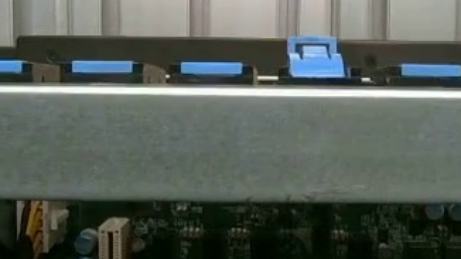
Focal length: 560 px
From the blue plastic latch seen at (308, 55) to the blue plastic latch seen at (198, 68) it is 24 mm.
